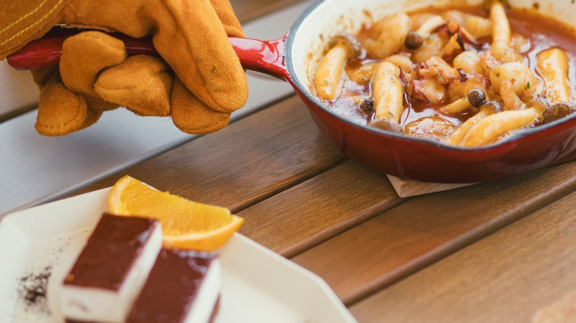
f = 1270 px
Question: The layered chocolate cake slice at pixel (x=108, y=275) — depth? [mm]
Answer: 506 mm.

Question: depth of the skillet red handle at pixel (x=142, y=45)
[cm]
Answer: 58.8 cm.

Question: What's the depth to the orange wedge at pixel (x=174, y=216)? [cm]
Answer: 56.1 cm.

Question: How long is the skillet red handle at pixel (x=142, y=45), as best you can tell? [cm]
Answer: 12.7 cm.

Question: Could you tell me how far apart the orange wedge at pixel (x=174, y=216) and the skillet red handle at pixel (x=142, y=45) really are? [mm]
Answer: 83 mm.

